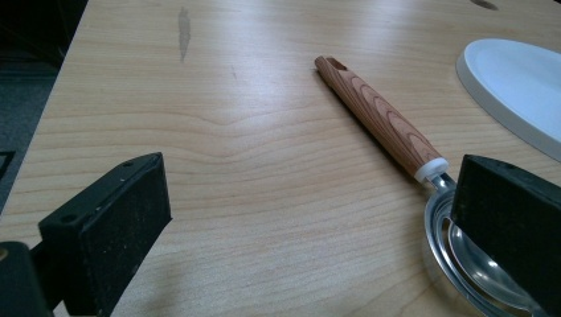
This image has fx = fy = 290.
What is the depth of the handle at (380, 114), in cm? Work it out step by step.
Actual size ≈ 2.0 cm
Edges: (366, 129), (390, 105)
Apparent size = sqrt((390 - 366)^2 + (129 - 105)^2) = 34 px
Depth = focal length * actual size / apparent size = 290 * 2.0 / 34 = 17.1 cm
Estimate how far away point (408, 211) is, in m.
0.149
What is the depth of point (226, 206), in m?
0.133
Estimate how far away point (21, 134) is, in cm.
91.8
